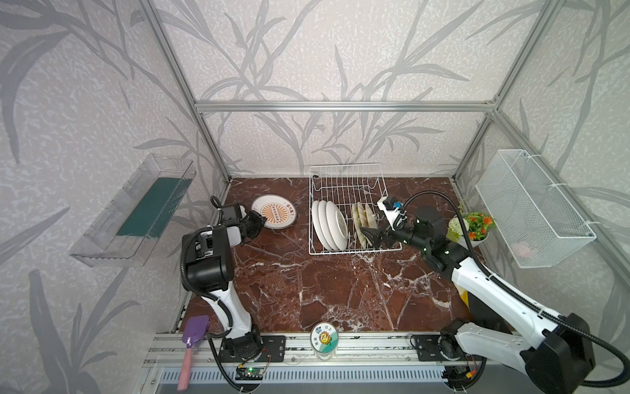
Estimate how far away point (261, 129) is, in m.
1.066
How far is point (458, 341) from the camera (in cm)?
63.3
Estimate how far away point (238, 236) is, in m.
0.736
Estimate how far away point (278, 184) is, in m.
1.214
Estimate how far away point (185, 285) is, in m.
0.502
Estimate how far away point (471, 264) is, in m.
0.537
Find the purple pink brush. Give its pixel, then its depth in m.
(197, 326), 0.799 m
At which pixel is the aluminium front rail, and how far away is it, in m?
(157, 346), 0.765 m
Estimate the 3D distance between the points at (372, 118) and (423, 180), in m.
0.437
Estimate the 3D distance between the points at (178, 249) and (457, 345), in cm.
96.2
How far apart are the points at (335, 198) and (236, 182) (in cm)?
52.0
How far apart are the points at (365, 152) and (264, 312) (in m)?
0.806
